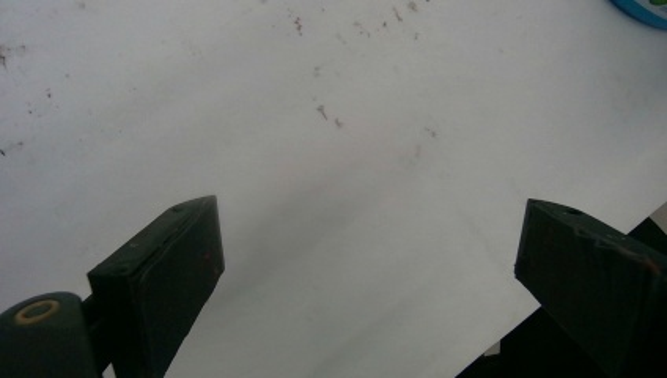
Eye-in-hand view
point-to-point distance the surface at (x=192, y=136)–the surface at (x=35, y=273)	86 mm
the surface at (x=35, y=169) camera depth	141 mm
the surface at (x=405, y=164) to the surface at (x=400, y=348) dist	96 mm
the surface at (x=405, y=164) depth value	175 mm
camera proximity the surface at (x=400, y=348) vs the surface at (x=35, y=273)	the surface at (x=35, y=273)
